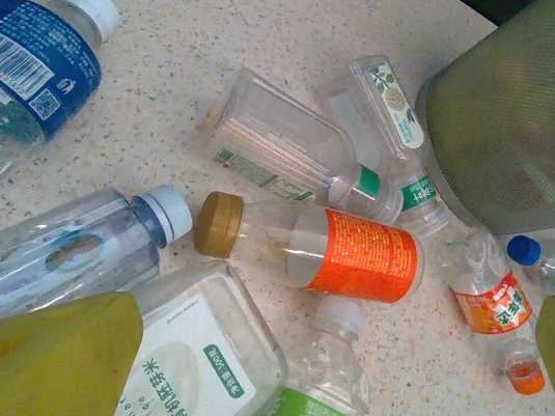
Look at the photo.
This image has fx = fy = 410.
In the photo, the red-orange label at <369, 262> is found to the right of the gripper.
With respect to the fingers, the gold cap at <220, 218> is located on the left.
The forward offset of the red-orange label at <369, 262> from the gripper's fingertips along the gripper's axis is 14cm.
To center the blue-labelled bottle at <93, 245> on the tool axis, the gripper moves 12cm left and 5cm down.
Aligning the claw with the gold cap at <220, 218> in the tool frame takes 7cm left and 6cm down.
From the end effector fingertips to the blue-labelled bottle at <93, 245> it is 15cm.
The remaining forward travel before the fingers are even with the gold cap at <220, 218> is 13cm.
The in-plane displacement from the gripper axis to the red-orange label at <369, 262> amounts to 2cm right and 11cm down.
